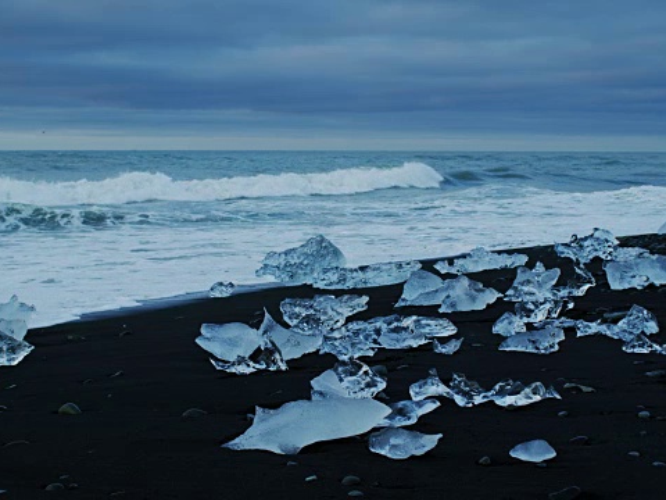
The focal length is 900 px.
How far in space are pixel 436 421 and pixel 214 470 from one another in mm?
866

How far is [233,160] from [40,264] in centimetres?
3925

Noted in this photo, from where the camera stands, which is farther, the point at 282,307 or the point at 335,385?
the point at 282,307

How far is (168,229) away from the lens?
45.1 ft

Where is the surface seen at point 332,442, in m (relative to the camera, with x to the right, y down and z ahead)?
(0.00, 0.62, 2.89)

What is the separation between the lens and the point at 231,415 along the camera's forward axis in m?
3.34

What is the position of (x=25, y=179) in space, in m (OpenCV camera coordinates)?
(-10.08, -2.30, 29.21)

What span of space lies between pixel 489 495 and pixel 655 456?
610 mm

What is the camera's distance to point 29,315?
537 centimetres

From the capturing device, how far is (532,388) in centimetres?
337

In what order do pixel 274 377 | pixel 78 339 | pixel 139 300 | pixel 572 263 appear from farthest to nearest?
pixel 572 263
pixel 139 300
pixel 78 339
pixel 274 377

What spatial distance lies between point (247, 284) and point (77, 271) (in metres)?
1.82

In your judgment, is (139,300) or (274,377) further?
(139,300)

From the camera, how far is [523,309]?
198 inches

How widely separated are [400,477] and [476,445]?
1.30 feet

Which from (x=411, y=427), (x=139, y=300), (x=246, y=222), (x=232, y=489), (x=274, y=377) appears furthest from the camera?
(x=246, y=222)

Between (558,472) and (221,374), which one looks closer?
(558,472)

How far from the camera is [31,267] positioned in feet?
28.8

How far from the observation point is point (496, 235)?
1203cm

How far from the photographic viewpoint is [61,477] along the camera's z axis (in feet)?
8.67

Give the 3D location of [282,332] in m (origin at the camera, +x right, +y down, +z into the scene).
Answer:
(-0.25, 0.40, 4.40)

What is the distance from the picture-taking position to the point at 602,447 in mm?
2805

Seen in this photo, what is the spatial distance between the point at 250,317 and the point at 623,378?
280 centimetres
